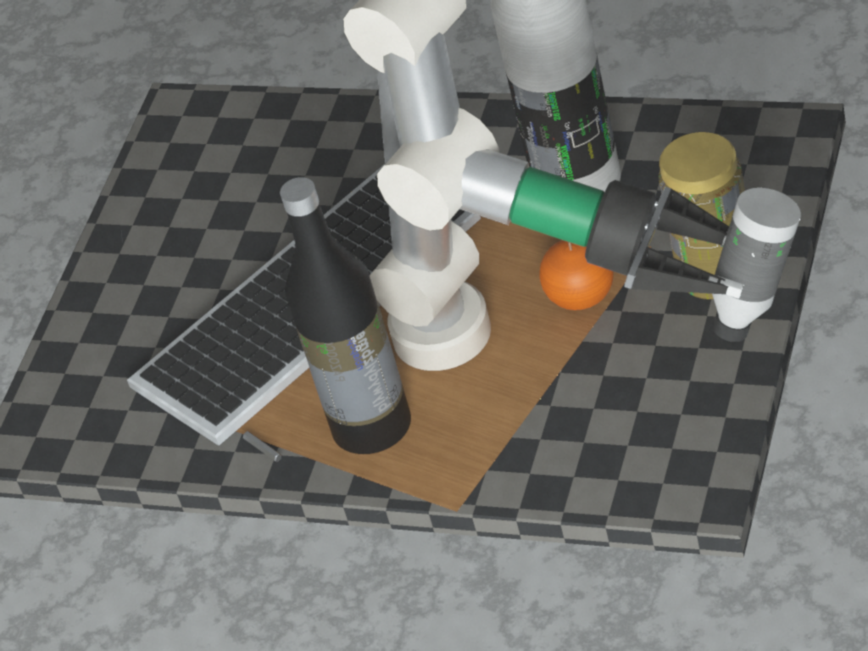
**How far into the scene is the spot at pixel (485, 150), counting from the camera?**
2.34 m.

**closest to cam between the bottle at (753, 258) and the spot at pixel (659, 91)?**
The bottle at (753, 258).

**Distance of the spot at pixel (434, 69) from the lens?**
2.32 m.

**how about the spot at pixel (256, 314), is it farther than 3.4 m from the camera
Write 1 for yes and 0 for no.**
0

